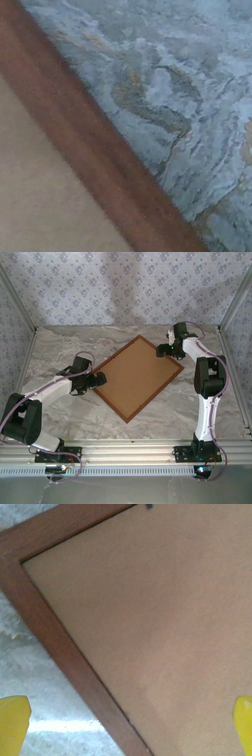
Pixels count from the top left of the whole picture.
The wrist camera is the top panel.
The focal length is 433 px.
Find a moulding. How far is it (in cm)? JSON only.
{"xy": [50, 87], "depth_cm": 12.3}
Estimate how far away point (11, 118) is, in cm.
13.6
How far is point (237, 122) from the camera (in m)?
0.123
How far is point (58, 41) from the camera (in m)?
0.133
